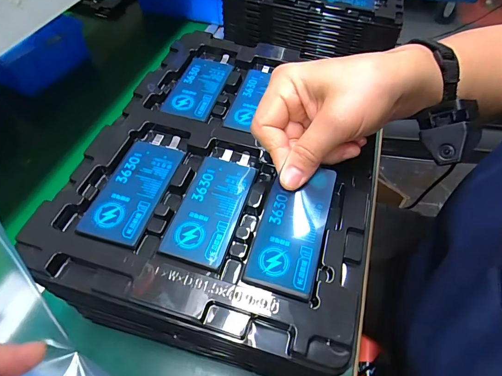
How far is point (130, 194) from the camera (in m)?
0.245
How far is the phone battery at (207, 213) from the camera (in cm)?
24.3
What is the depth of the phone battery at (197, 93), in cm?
32.1
